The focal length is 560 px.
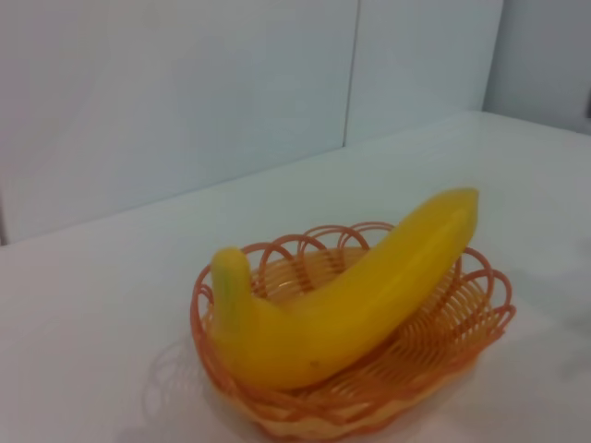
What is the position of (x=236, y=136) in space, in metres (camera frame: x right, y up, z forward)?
(-0.049, 0.082, 0.521)

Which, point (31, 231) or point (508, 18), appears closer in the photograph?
point (31, 231)

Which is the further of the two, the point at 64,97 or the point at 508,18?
the point at 508,18

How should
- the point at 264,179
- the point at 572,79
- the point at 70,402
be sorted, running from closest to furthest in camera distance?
1. the point at 70,402
2. the point at 264,179
3. the point at 572,79

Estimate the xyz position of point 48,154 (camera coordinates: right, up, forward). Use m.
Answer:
(-0.166, 0.048, 0.392)

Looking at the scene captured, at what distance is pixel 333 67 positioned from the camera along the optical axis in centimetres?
59.1

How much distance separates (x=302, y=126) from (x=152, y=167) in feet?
0.61

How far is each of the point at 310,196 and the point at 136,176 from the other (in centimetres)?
15.6

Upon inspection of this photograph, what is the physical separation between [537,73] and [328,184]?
484mm

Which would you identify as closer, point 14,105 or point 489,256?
point 14,105

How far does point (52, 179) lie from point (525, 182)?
45.1cm

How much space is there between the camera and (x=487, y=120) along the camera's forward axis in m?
0.82

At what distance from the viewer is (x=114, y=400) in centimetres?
26.7

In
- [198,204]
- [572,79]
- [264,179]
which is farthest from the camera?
[572,79]

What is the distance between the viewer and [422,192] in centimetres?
54.0

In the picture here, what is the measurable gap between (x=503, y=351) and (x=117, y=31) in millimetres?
326

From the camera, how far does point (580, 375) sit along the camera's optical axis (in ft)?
1.00

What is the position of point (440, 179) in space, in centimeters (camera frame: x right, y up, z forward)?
(15.4, 4.6, 57.6)

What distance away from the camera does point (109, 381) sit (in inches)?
10.95

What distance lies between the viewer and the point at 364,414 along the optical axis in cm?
22.0

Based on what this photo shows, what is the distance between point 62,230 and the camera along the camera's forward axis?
0.42m

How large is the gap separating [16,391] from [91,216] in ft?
0.62

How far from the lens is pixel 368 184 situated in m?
0.55
